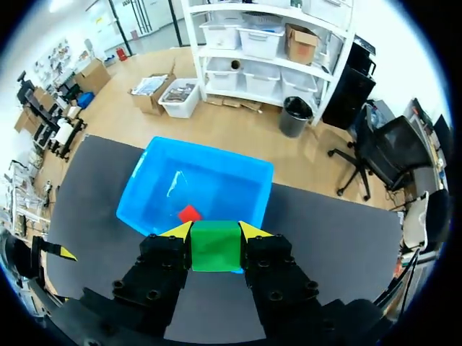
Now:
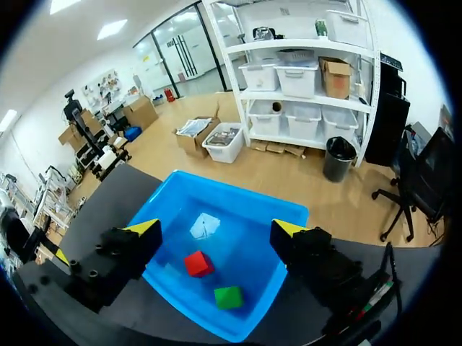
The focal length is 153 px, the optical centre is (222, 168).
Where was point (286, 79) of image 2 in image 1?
[248, 41]
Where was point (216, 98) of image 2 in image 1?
[171, 54]
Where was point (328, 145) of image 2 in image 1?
[286, 103]
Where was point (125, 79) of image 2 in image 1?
[76, 46]
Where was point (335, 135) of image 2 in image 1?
[292, 95]
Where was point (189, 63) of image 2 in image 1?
[144, 21]
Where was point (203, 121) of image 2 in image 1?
[158, 78]
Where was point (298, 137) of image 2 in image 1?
[255, 93]
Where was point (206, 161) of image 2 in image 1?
[162, 117]
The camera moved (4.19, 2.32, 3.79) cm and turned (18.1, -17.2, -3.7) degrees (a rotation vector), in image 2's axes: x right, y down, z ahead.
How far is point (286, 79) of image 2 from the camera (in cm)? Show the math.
Match in image 1: (248, 41)
Lens distortion: too large to triangulate
Estimated depth ≈ 81.1 cm
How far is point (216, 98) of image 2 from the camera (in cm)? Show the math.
Match in image 1: (171, 54)
Lens distortion: too large to triangulate
Estimated depth ≈ 275.2 cm
